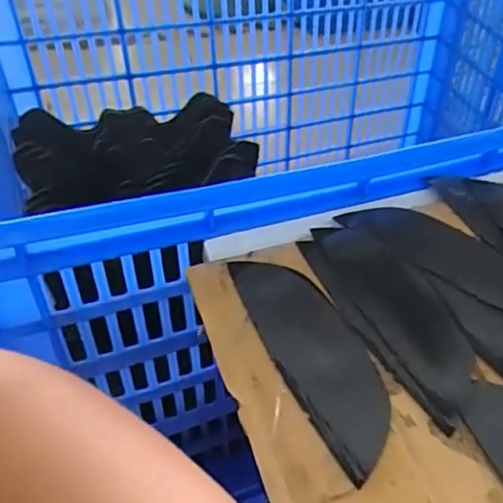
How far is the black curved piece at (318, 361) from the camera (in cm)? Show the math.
Endpoints: (230, 261), (371, 473)
True size ≈ 13.8 cm
Size in pixels = √((371 - 230)² + (473 - 261)²) = 255 px
Focal length ≈ 580 px
Depth = focal length · true size / size in pixels = 580 · 13.8 / 255 = 31.4 cm
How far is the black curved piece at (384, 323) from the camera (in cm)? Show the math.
Endpoints: (315, 229), (462, 395)
True size ≈ 13.0 cm
Size in pixels = √((462 - 315)² + (395 - 229)²) = 222 px
Depth = focal length · true size / size in pixels = 580 · 13.0 / 222 = 34.0 cm
